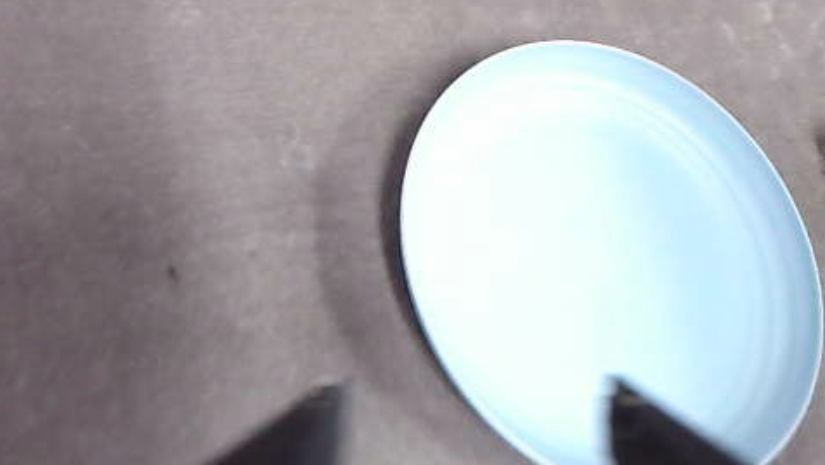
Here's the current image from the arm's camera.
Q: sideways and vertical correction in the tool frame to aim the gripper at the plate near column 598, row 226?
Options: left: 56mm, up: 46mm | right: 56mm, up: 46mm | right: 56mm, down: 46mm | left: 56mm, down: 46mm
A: right: 56mm, down: 46mm
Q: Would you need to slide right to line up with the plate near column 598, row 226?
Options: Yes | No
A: Yes
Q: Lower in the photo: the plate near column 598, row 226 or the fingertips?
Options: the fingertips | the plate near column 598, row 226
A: the fingertips
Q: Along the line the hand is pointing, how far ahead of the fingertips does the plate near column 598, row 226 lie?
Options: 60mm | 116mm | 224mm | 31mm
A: 224mm
